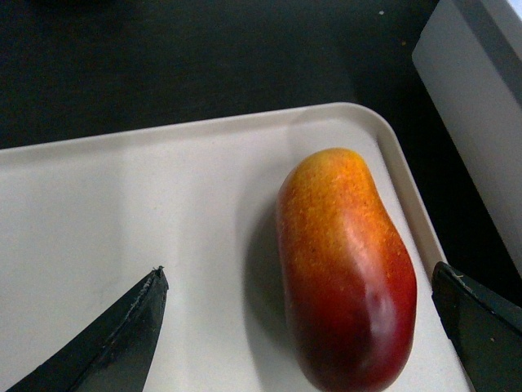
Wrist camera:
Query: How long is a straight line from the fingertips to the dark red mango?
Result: 3.9 cm
